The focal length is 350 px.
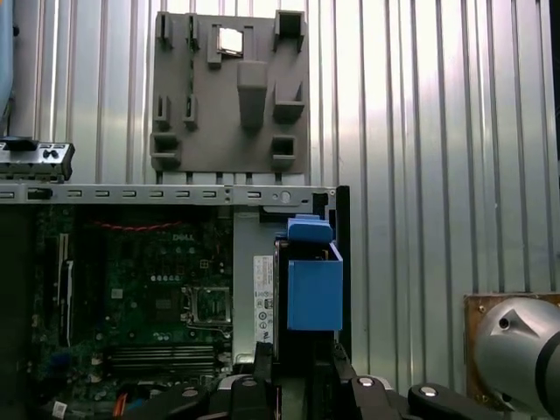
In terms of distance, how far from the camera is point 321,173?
1.561 ft

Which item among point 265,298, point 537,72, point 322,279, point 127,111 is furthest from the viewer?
point 537,72

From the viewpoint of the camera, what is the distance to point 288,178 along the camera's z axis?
18.50 inches

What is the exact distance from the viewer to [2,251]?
37.0 cm

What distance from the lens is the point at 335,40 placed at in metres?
0.49

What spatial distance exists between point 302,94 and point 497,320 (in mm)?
392

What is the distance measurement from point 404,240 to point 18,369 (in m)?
0.50

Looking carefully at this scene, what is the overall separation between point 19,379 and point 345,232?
413 millimetres

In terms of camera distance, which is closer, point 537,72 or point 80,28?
point 80,28

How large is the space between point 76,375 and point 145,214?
25.6 cm

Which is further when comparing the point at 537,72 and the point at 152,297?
the point at 537,72

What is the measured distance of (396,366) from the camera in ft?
1.54

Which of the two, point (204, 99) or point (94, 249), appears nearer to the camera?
point (94, 249)

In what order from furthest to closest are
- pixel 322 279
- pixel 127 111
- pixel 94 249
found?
pixel 127 111, pixel 94 249, pixel 322 279

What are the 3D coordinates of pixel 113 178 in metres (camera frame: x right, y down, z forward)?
(-0.219, -0.047, 0.452)

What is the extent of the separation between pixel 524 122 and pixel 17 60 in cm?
71.1

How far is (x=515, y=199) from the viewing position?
49.3 cm

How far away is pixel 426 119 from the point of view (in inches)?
19.33

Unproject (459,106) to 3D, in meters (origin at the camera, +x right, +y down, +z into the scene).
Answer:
(0.260, -0.156, 0.496)

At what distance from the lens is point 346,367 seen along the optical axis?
0.13m

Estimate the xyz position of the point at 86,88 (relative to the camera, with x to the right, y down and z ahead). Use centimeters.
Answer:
(-25.9, -16.8, 45.8)

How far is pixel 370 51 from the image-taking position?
1.620 feet

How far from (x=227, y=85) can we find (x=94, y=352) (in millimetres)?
379
